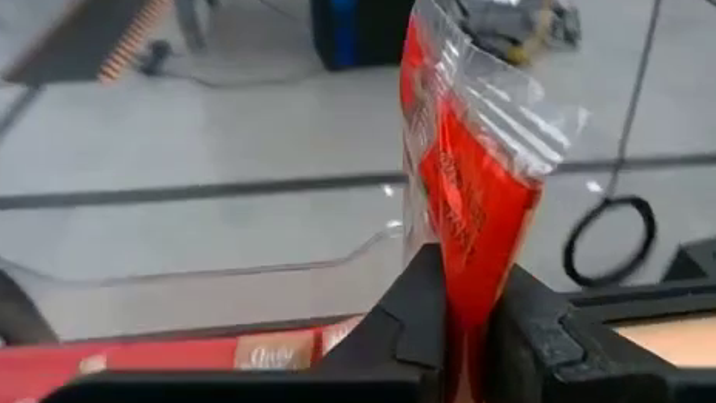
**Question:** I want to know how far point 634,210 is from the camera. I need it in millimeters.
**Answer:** 1535 millimeters.

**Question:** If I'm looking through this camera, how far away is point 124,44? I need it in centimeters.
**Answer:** 258.9 centimeters.

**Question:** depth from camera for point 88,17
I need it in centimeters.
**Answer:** 284.0 centimeters.

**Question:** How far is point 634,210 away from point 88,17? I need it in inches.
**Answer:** 113.4 inches.

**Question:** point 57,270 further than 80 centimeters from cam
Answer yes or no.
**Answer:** Yes.

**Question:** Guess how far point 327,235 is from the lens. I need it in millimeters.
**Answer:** 1562 millimeters.

